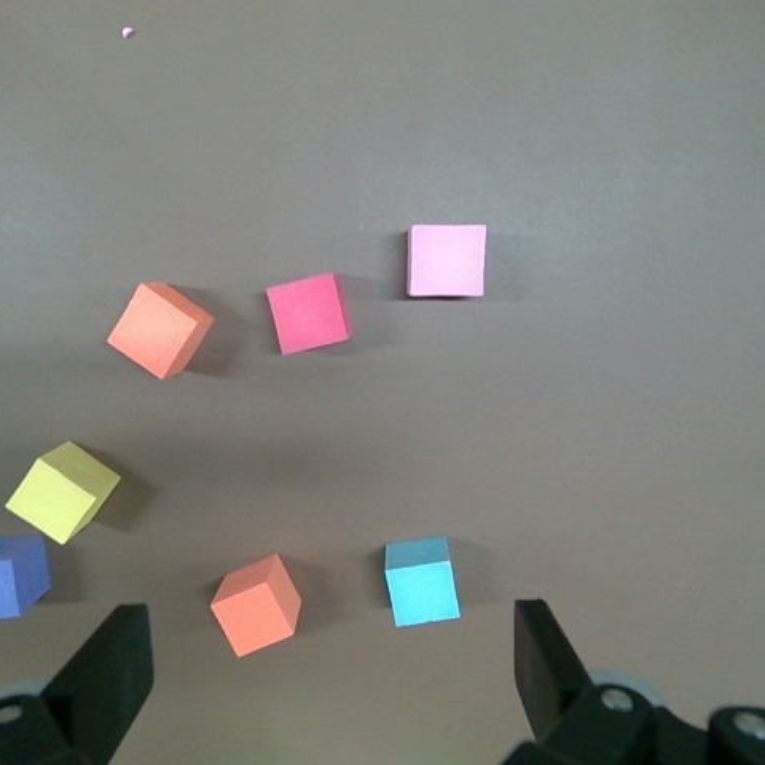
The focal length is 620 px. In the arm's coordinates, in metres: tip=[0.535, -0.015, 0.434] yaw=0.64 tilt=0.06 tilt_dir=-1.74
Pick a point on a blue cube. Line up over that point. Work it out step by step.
Blue cube: at (419, 564)
Where the gripper would land: (379, 375)
Gap right in the picture ≈ 0.038 m
Gap up in the picture ≈ -0.169 m
Picture right, in the arm's axes = (cos(yaw), sin(yaw)) = (cos(0.64), sin(0.64)) = (0.802, 0.597)
Picture up, in the arm's axes = (-sin(yaw), cos(yaw)) = (-0.597, 0.802)
Move = gap right × picture right + gap up × picture up = 0.038 × (0.802, 0.597) + (-0.169) × (-0.597, 0.802) = (0.131, -0.113) m
Goal = tip + move = (0.535, -0.015) + (0.131, -0.113) = (0.666, -0.128) m
Length of the move = √(0.131² + (-0.113)²) = 0.173 m
Already lined up (within 0.02 m)? 0.173 ≥ 0.02, so no
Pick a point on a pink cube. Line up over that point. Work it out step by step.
Pink cube: at (447, 254)
Where the gripper would land: (379, 375)
Gap right in the picture ≈ 0.060 m
Gap up in the picture ≈ 0.111 m
Picture right, in the arm's axes = (cos(yaw), sin(yaw)) = (cos(0.64), sin(0.64)) = (0.802, 0.597)
Picture up, in the arm's axes = (-sin(yaw), cos(yaw)) = (-0.597, 0.802)
Move = gap right × picture right + gap up × picture up = 0.060 × (0.802, 0.597) + 0.111 × (-0.597, 0.802) = (-0.018, 0.125) m
Goal = tip + move = (0.535, -0.015) + (-0.018, 0.125) = (0.517, 0.110) m
Length of the move = √((-0.018)² + 0.125²) = 0.126 m
Already lined up (within 0.02 m)? 0.126 ≥ 0.02, so no
